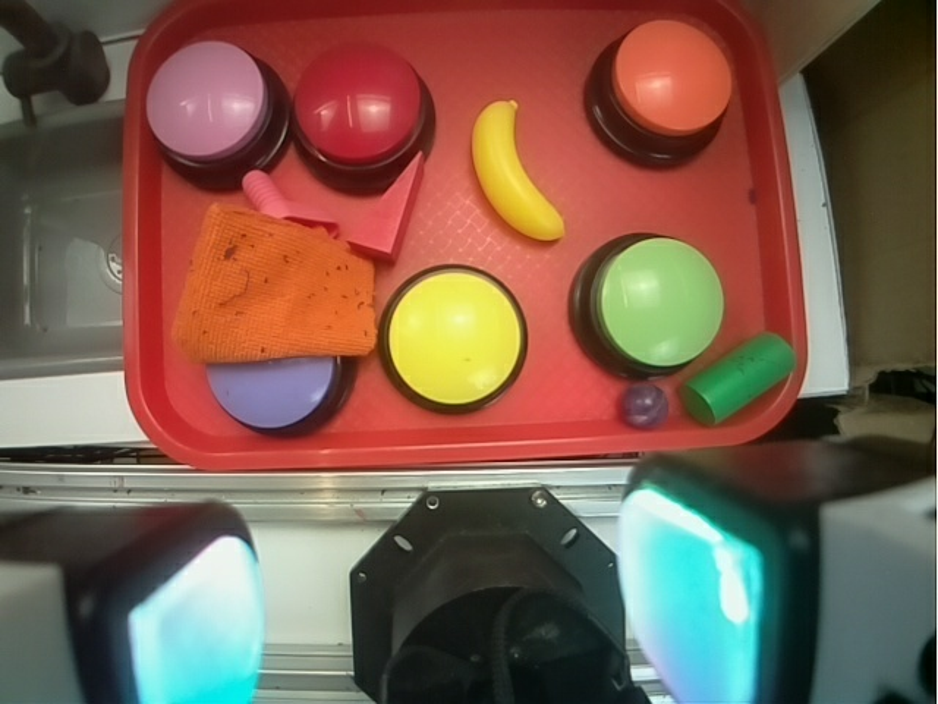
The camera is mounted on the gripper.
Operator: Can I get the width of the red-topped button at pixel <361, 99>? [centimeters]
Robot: Around 7.4 cm across.
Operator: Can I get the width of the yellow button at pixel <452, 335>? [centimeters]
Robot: Around 8.0 cm across.
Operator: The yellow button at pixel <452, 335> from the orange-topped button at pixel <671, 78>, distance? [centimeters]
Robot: Estimated: 19.2 cm.
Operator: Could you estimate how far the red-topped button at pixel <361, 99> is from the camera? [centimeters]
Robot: 26.0 cm, roughly.
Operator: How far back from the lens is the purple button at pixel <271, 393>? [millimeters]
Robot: The depth is 263 mm.
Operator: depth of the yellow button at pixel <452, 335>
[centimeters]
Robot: It's roughly 26.0 cm from the lens.
